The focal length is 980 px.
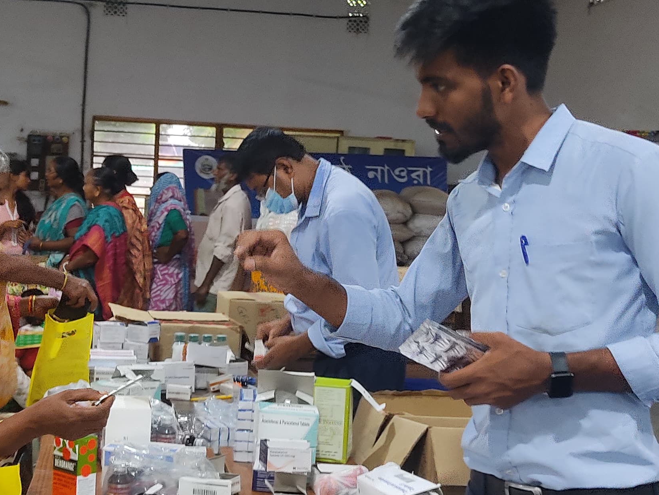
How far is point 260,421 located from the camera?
2276mm

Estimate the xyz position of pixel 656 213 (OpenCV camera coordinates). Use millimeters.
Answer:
(491, -51, 1519)

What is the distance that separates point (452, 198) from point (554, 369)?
1.52 ft

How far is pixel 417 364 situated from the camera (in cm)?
417

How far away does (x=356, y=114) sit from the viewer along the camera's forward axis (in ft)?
40.5

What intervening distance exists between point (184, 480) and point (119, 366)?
1.10 m

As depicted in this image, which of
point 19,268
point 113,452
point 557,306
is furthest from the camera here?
point 19,268

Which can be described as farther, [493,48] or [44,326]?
[44,326]

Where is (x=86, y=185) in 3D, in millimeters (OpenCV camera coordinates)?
(-1719, -437, 6779)

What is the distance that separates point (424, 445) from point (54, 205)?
4.69m

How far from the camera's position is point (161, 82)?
38.3 feet

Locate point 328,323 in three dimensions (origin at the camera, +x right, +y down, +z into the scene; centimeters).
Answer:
(0, 15, 189)

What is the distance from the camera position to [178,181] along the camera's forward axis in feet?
24.6

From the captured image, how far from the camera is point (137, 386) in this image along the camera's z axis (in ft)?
9.06

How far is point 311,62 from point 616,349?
1094 centimetres

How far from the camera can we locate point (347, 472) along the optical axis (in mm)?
2117

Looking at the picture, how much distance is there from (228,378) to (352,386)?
818mm

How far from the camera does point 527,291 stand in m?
1.62

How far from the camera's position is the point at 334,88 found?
482 inches

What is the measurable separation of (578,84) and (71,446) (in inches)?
410

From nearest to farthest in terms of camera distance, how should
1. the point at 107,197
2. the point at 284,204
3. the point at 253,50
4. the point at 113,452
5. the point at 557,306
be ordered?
the point at 557,306, the point at 113,452, the point at 284,204, the point at 107,197, the point at 253,50

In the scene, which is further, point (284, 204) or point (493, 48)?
point (284, 204)

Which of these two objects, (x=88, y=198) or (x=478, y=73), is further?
(x=88, y=198)
